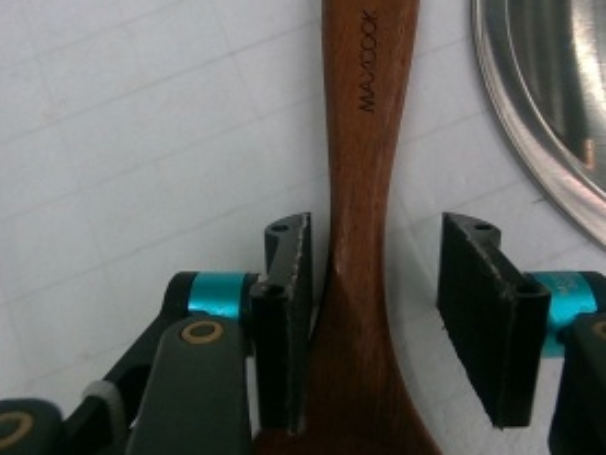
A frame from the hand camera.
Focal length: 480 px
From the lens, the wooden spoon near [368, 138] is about 10 centimeters away.
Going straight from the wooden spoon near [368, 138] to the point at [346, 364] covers 5 centimeters.
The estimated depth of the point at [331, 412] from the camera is 8 centimeters.
